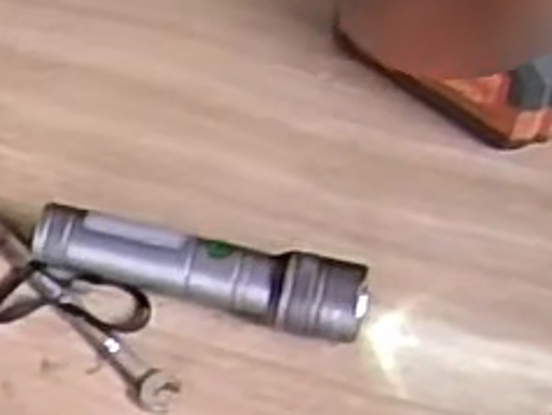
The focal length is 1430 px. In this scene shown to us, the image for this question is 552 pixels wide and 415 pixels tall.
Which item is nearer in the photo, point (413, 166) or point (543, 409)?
point (543, 409)

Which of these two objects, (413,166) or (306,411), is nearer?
(306,411)

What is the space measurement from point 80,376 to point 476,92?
0.750 feet

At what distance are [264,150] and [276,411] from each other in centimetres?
13.0

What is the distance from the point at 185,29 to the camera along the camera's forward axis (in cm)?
71.7

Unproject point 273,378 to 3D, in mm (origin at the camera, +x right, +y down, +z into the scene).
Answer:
(-1, 76, 630)

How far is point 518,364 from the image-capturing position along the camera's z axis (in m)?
0.632

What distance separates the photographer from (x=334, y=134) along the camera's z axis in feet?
2.260

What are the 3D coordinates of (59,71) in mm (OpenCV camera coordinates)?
(-108, -68, 711)

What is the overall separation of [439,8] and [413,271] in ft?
0.397

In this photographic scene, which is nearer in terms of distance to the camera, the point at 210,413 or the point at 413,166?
the point at 210,413

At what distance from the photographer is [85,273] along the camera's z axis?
639 mm

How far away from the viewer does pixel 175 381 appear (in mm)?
621

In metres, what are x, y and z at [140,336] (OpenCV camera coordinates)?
(-0.060, 0.057, 0.632)

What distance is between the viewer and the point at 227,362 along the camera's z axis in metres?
0.633

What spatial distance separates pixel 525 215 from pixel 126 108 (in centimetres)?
19.5

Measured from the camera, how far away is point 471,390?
627mm

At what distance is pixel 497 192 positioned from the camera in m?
0.671

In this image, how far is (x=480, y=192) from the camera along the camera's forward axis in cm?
67.3

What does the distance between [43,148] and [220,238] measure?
104mm

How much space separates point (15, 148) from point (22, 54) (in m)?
0.062
